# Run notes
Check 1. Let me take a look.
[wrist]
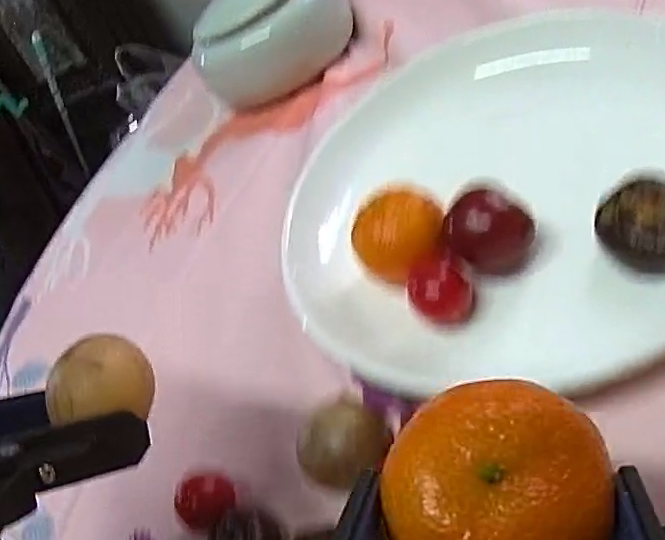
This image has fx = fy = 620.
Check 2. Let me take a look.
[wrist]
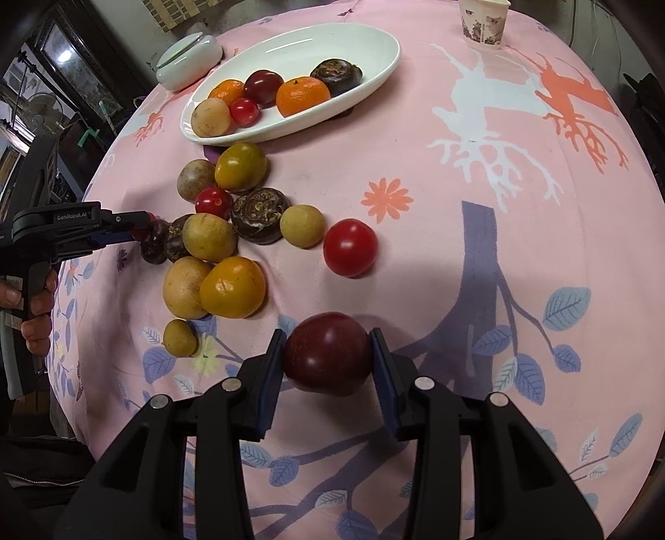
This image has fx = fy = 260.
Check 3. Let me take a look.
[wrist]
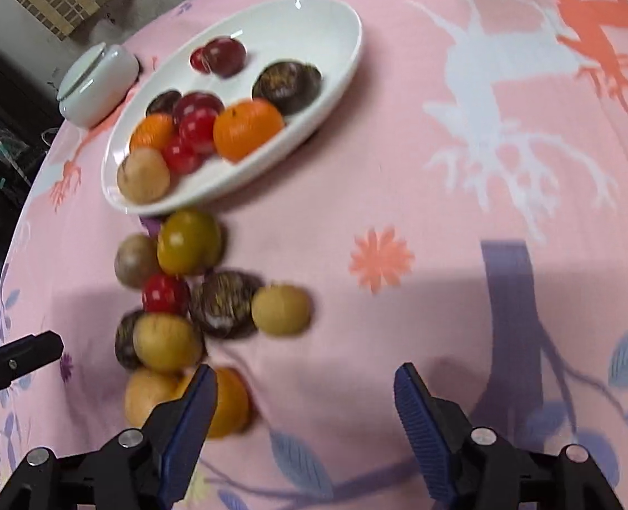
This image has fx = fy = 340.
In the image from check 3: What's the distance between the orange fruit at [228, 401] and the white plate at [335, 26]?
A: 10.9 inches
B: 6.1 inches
A
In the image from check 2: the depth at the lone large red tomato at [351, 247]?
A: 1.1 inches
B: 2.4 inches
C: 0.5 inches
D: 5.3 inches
D
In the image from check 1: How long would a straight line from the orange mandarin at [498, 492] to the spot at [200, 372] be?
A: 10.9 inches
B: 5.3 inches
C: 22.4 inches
A
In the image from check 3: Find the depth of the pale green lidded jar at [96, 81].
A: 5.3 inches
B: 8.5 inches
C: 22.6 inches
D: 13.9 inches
D
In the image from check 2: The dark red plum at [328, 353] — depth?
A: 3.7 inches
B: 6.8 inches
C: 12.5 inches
A
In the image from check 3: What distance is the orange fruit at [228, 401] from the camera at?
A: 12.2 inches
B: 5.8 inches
B
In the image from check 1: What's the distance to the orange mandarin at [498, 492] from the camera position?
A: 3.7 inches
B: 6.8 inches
A
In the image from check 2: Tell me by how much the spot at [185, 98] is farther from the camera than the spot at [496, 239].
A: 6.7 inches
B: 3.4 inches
A
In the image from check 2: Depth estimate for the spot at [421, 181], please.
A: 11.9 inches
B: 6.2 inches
B
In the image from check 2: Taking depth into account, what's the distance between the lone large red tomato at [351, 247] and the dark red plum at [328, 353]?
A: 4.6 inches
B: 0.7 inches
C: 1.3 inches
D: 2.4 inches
D
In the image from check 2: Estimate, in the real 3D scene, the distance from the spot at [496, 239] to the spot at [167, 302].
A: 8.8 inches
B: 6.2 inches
A
